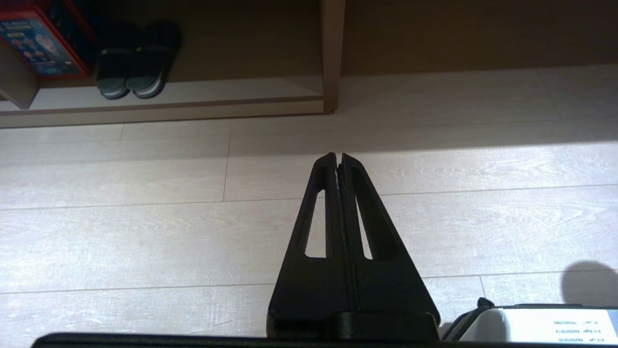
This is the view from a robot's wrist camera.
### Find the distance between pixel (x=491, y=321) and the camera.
40.9 cm.

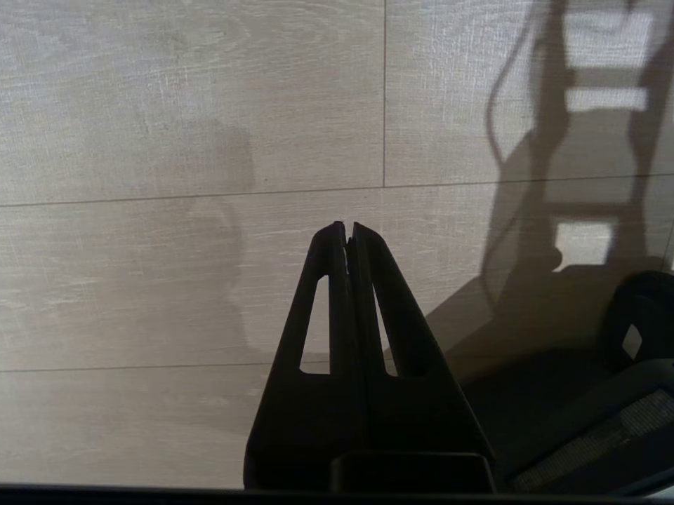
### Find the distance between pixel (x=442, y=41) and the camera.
39.3 cm.

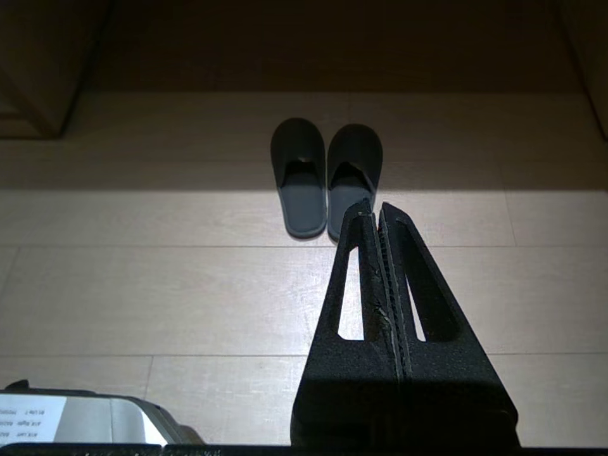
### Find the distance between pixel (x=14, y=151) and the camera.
91.5 cm.

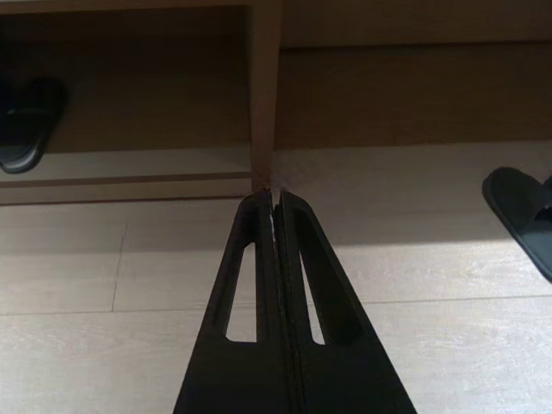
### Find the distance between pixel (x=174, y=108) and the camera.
101.4 cm.

